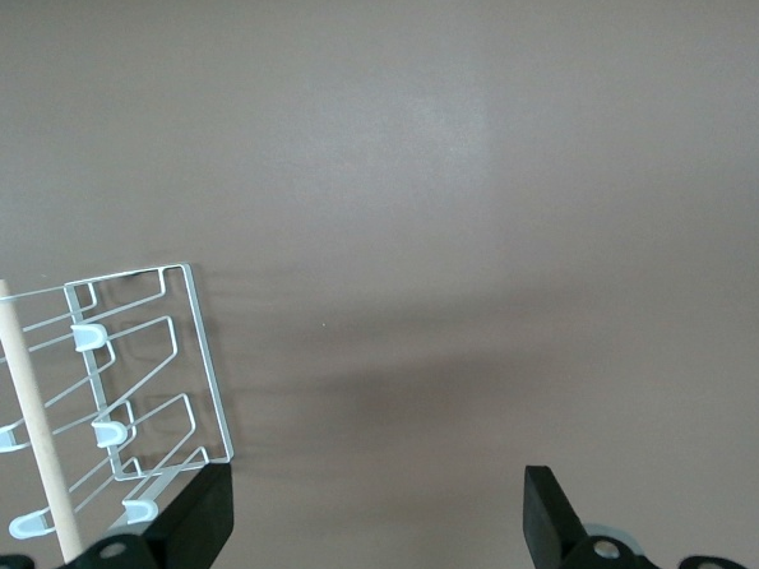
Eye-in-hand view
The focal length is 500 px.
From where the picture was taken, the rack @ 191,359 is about 0.537m away.
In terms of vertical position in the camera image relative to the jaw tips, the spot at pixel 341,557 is further down.
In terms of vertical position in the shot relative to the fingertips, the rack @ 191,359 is further up.
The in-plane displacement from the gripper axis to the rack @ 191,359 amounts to 0.231m to the left and 0.050m down.
